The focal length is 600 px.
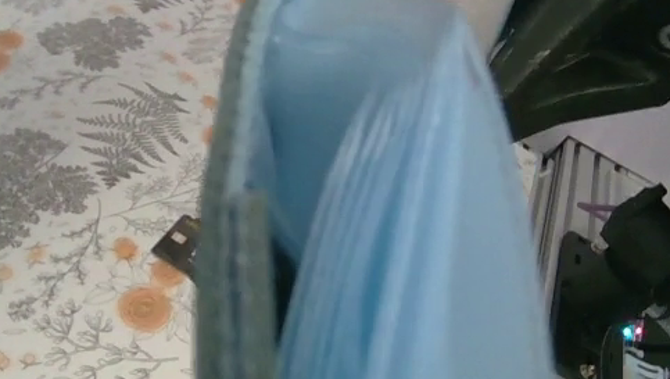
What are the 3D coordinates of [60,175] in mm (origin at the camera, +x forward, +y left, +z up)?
(483, 232, 12)

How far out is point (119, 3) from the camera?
2.253 feet

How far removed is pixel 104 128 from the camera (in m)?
0.542

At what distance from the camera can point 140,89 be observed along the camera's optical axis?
59.9cm

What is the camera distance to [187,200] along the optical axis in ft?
1.716

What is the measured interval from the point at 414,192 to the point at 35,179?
46.8 centimetres

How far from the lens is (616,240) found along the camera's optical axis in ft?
1.828

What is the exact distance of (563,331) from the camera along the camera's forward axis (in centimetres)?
58.5

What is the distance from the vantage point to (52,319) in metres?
0.397

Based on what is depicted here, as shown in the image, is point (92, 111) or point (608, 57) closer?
point (608, 57)

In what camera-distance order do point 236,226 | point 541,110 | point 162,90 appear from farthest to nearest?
point 162,90, point 541,110, point 236,226

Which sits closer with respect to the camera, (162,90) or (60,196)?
(60,196)

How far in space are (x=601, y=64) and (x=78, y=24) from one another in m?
0.606

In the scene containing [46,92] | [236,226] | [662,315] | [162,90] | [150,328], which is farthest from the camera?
[662,315]

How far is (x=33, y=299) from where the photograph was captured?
0.401 metres

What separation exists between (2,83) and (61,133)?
0.269 ft

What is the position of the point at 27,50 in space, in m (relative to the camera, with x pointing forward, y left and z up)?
(0.570, 0.309, 0.140)

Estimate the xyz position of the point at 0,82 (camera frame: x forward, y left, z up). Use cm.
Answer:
(52.8, 31.2, 10.0)

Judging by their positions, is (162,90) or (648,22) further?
(162,90)

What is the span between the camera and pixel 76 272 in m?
0.430

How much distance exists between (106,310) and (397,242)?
1.290 ft

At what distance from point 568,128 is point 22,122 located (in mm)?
697

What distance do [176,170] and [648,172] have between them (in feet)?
2.137
